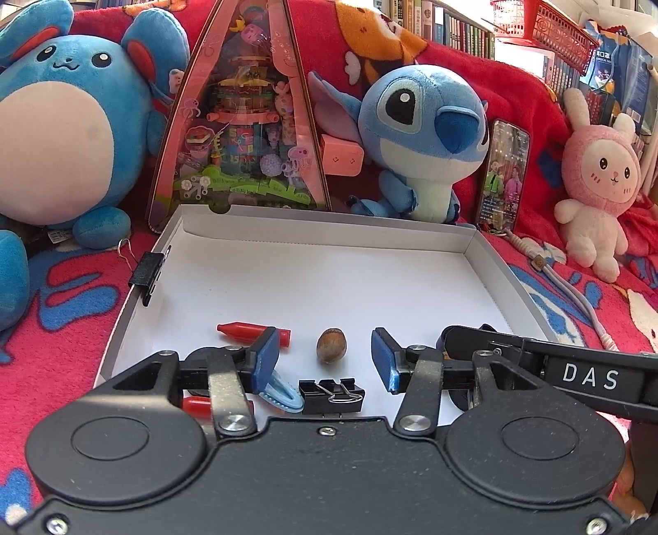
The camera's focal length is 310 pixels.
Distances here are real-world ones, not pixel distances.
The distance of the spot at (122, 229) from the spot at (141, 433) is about 0.24 m.
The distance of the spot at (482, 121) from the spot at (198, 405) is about 0.31 m.
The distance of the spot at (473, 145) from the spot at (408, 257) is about 0.13 m.
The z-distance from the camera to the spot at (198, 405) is 0.13 m.
